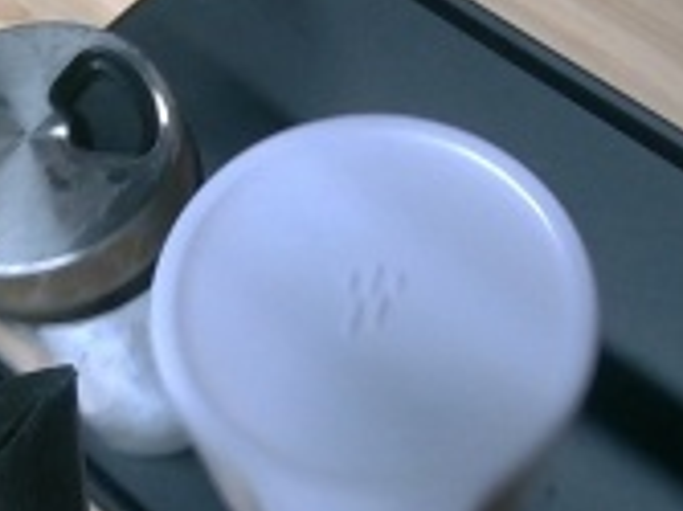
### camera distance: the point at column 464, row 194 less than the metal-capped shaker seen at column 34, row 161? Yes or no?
Yes.

